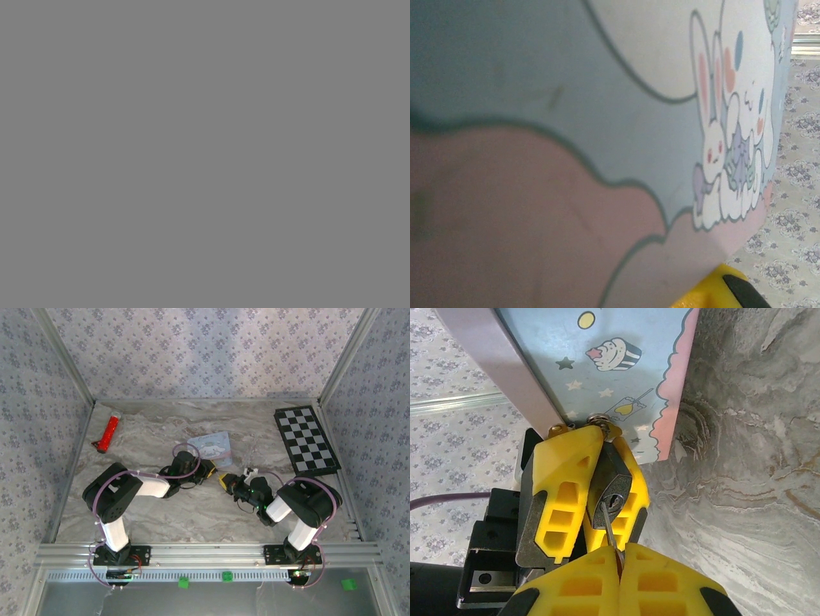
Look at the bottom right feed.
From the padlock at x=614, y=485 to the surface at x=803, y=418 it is 7.6 cm.
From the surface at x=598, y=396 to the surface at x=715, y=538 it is 12.7 cm.
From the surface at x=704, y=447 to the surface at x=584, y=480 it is 8.9 cm.
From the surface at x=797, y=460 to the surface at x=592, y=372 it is 8.8 cm.
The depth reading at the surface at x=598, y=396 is 11.7 cm.
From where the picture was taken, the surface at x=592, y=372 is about 10.5 cm away.
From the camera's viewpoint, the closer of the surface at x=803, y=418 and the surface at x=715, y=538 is the surface at x=803, y=418.
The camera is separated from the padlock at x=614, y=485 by 11.2 cm.
